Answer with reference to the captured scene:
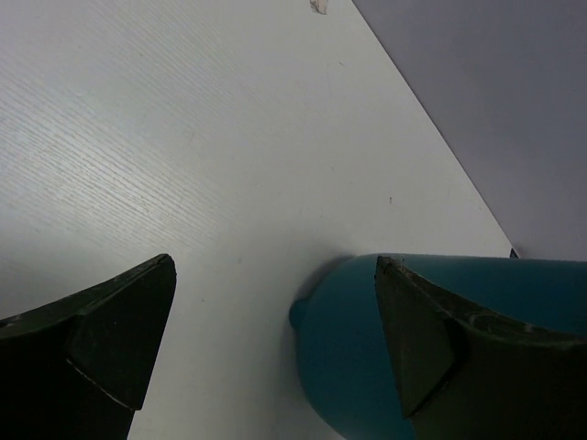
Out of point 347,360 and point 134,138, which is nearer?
point 134,138

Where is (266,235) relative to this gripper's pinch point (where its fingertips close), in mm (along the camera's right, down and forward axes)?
(-15, -5, 224)

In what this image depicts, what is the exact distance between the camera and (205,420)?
335 millimetres

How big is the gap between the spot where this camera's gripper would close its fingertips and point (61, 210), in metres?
0.190

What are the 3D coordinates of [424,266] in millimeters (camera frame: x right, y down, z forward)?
(124, 39, 325)

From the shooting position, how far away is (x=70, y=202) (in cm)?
25.9

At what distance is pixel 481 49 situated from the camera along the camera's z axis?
44.1cm

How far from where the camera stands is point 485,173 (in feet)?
2.106

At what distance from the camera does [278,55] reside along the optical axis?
376mm

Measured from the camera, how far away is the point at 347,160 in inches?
17.71

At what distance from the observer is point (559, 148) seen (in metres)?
0.526

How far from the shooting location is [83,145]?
0.263 meters

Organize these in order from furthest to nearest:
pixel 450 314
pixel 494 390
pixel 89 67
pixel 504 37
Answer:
1. pixel 504 37
2. pixel 89 67
3. pixel 450 314
4. pixel 494 390

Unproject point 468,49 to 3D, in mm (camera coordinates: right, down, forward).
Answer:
(228, -218, 447)

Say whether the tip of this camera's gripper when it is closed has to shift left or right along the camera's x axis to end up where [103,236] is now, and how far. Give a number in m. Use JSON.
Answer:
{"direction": "left", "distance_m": 0.135}

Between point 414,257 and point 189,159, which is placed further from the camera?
point 414,257

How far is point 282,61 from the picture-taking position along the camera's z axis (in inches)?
14.92

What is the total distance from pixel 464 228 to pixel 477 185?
0.089 m

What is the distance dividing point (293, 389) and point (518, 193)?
1.795 ft

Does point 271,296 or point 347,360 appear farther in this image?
point 271,296

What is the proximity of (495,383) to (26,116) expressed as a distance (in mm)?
295

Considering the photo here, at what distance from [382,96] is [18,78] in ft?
1.338

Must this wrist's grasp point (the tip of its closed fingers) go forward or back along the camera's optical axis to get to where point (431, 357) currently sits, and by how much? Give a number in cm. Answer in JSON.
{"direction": "back", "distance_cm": 5.9}

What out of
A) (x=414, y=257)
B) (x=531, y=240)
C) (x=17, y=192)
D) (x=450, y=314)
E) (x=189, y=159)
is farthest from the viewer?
(x=531, y=240)

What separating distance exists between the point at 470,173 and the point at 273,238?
0.461 meters

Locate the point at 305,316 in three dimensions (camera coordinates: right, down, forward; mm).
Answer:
(21, 100, 385)

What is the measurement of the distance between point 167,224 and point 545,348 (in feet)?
0.953
